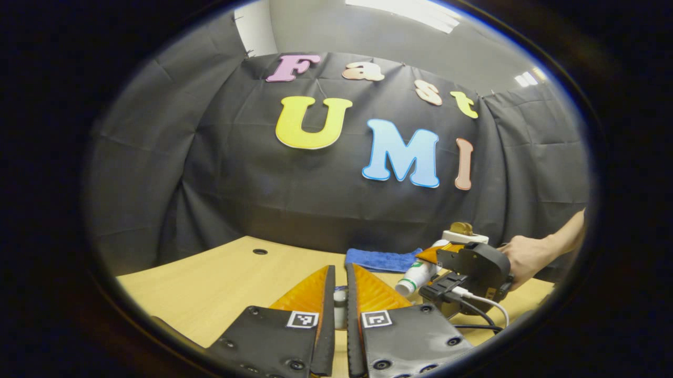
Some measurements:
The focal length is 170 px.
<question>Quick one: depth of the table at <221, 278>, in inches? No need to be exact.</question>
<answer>approximately 12 in</answer>
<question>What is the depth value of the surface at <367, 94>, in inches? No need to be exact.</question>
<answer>approximately 31 in</answer>
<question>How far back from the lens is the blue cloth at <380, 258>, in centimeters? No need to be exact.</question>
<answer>approximately 62 cm</answer>
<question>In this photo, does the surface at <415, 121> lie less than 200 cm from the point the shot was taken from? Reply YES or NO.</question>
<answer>YES</answer>
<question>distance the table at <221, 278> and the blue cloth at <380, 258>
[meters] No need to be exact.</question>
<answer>approximately 0.58 m</answer>
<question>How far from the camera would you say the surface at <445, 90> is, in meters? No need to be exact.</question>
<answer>approximately 0.79 m</answer>
